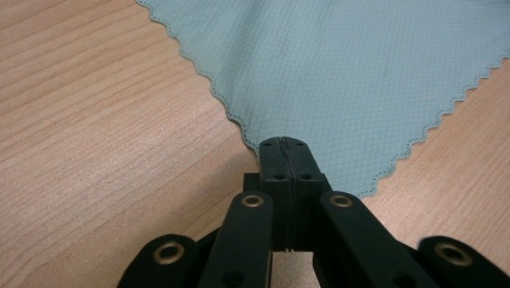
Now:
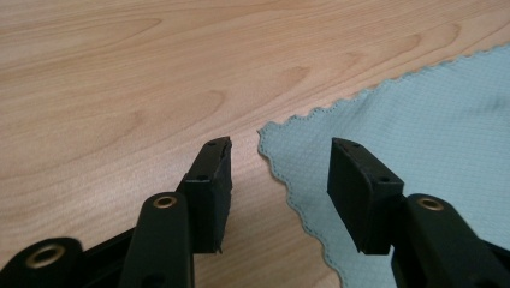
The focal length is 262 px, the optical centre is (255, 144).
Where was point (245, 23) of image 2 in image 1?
out of view
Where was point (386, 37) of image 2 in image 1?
out of view
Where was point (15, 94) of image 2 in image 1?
out of view
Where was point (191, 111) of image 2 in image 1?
out of view
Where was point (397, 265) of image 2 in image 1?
on the gripper
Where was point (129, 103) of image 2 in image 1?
out of view
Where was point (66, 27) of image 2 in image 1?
out of view
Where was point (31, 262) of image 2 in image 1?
on the gripper
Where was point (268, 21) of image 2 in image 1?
out of view
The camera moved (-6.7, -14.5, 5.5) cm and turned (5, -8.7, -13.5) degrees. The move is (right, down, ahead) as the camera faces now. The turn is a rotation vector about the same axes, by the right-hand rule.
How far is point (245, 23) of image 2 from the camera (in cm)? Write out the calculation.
Same point in image 1: out of view, so can't triangulate
Estimated depth ~ 16.1 cm
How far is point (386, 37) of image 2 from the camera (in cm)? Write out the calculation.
Same point in image 1: out of view, so can't triangulate
Estimated depth ~ 16.6 cm
